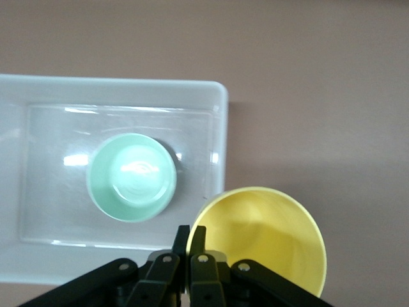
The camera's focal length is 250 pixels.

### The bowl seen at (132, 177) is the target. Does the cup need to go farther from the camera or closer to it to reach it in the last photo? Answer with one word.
farther

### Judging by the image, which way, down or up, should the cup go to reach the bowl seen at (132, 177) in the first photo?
up

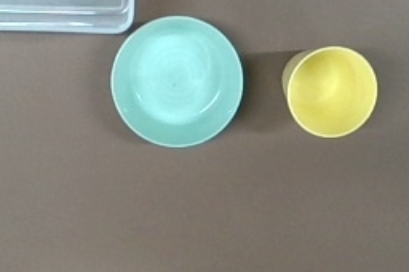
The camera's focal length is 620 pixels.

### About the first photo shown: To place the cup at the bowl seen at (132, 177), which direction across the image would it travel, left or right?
left

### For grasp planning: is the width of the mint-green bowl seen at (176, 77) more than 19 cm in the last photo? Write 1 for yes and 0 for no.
0

